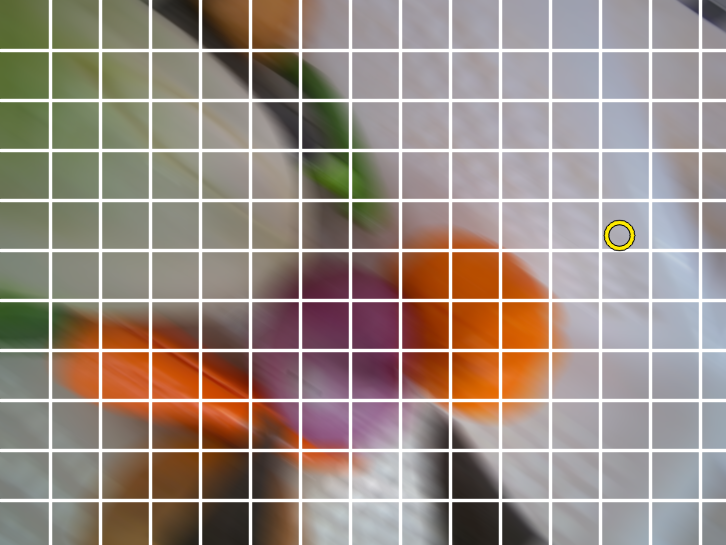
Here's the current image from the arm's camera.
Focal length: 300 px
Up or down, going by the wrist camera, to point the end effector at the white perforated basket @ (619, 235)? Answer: Up.
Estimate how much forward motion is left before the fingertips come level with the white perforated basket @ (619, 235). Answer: About 4.6 cm.
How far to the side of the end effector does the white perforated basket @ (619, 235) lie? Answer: Right by 10.5 cm.
